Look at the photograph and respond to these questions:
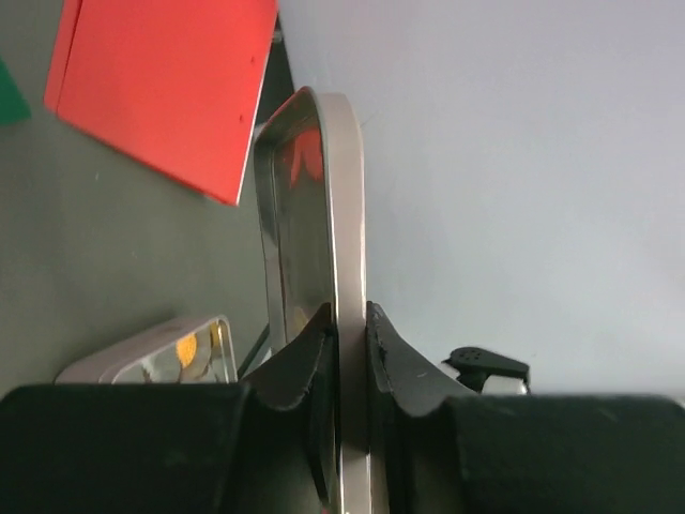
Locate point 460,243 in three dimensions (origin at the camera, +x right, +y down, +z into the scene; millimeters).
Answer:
(204, -26, 758)

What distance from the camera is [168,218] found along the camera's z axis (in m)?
0.487

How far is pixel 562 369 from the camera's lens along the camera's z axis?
0.823 metres

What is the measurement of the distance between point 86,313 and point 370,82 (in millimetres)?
530

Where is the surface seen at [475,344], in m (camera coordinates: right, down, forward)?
(0.258, 0.175, 0.844)

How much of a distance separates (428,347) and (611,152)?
1.592 feet

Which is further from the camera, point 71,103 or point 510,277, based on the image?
point 510,277

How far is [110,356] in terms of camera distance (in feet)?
1.213

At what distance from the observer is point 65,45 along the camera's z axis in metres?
0.364

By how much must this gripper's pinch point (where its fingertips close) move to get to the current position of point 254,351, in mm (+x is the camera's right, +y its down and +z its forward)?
(-152, 132, 522)

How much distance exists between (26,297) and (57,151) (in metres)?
0.125

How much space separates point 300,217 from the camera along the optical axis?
0.613ft

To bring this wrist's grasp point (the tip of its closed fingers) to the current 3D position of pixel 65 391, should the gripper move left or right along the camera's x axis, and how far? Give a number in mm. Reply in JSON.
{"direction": "left", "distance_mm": 24}

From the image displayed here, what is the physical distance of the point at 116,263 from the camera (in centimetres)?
40.7

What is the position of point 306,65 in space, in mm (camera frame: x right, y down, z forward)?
(-69, -319, 691)

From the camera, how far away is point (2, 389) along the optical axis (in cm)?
30.1

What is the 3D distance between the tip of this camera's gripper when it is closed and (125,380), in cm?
31.7

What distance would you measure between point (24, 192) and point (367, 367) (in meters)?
0.343

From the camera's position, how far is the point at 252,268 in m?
0.677

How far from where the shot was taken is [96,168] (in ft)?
1.286

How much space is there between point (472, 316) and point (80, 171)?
686 mm

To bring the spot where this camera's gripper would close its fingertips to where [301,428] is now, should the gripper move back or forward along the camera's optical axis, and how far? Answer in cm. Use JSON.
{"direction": "back", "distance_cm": 9.3}

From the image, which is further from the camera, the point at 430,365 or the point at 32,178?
the point at 32,178

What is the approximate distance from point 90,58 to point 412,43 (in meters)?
0.450

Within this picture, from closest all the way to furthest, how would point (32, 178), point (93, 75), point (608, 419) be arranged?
point (608, 419), point (32, 178), point (93, 75)

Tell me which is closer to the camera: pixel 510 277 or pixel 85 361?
pixel 85 361

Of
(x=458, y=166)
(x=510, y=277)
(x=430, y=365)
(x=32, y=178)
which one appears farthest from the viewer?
(x=510, y=277)
